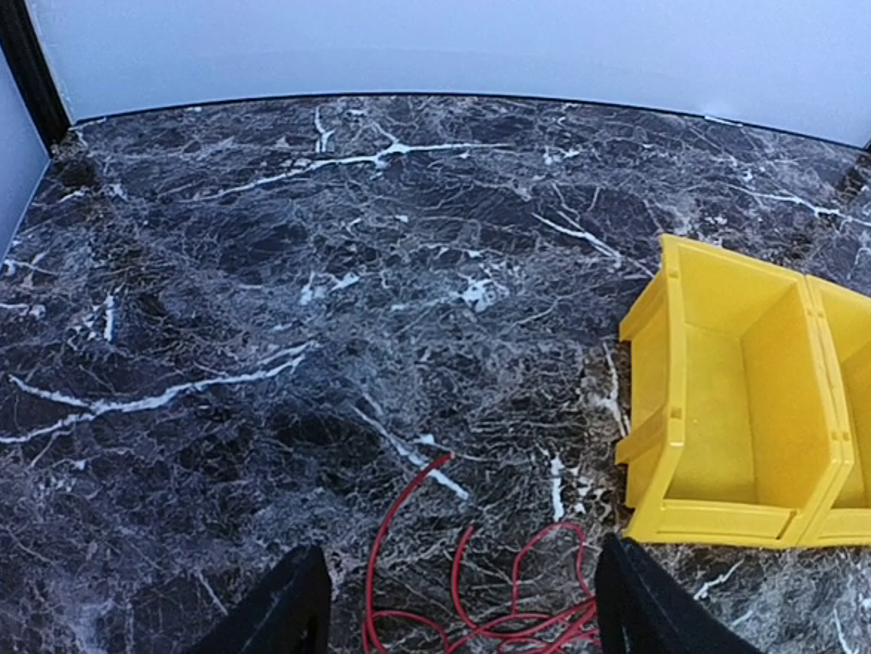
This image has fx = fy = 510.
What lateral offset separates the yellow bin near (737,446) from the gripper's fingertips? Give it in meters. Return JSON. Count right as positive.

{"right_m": 0.193}

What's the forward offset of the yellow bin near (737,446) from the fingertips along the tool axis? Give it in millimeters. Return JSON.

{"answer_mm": 175}

